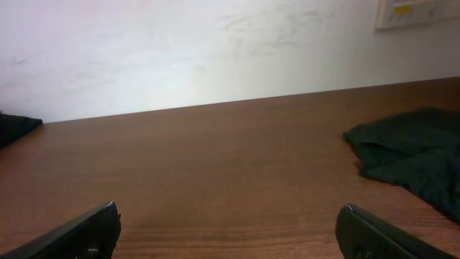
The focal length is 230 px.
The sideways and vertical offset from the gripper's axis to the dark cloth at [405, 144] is 29 centimeters right and 11 centimeters down.
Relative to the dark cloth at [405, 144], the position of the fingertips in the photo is lower.
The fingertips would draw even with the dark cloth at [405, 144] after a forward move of 26 centimeters.
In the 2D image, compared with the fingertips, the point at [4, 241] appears lower.
